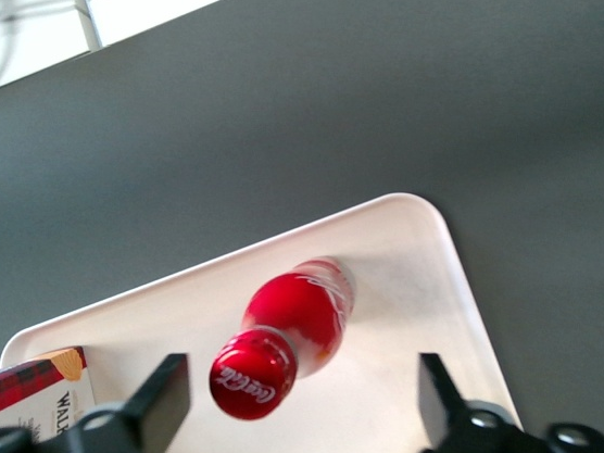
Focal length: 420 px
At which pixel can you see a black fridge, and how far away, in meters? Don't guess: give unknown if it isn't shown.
unknown
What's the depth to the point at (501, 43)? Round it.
Close to 0.30 meters.
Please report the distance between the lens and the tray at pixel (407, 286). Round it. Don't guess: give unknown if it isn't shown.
0.31 meters, roughly.
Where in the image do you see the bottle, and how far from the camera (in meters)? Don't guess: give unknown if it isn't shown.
(289, 334), 0.17 meters
